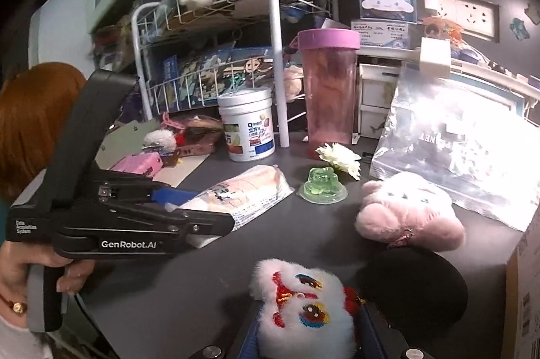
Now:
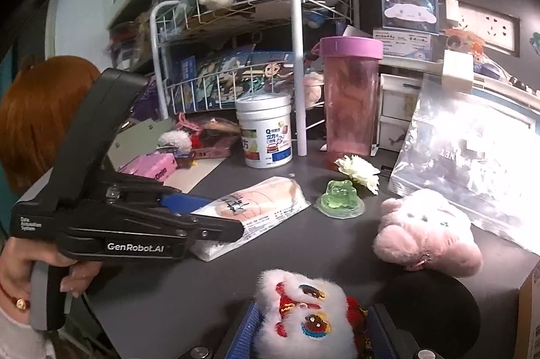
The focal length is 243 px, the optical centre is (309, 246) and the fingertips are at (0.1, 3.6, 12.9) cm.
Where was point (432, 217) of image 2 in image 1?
[412, 195]
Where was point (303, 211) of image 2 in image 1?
[287, 198]
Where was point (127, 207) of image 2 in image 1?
[119, 205]
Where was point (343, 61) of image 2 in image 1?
[320, 53]
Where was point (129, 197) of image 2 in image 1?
[121, 194]
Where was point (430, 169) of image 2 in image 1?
[410, 153]
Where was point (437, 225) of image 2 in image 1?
[418, 202]
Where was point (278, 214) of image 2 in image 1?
[264, 201]
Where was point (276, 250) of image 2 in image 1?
[264, 235]
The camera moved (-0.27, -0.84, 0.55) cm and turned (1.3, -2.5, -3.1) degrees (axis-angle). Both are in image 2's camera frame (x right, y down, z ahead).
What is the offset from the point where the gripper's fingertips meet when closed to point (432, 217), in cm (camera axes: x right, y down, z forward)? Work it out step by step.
In image 1: (412, 195)
Lens distortion: too large to triangulate
Depth ~ 15.3 cm
Right of the camera ~ 8.6 cm
Down from the camera ~ -2.0 cm
Offset = (right, down, depth) - fingertips = (8.6, -2.0, 15.3) - (0.1, 3.6, 12.9) = (8.5, -5.6, 2.4) cm
Between the fingers? no
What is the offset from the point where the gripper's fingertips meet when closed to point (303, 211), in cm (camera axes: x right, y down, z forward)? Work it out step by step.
In image 1: (287, 198)
Lens distortion: small
Without the rotation = (287, 198) rotated by (-1.3, 2.5, 3.1) degrees = (300, 203)
Parallax in y = 203 - 211 = -8 px, too small to triangulate
Depth ~ 23.0 cm
Right of the camera = (x - centre x) * depth / focal length = (303 - 309) * 23.0 / 243 = -0.6 cm
Down from the camera = (y - centre y) * depth / focal length = (211 - 246) * 23.0 / 243 = -3.3 cm
Offset = (right, down, depth) - fingertips = (-0.6, -3.3, 23.0) - (0.1, 3.6, 12.9) = (-0.7, -6.9, 10.1) cm
Between the fingers? no
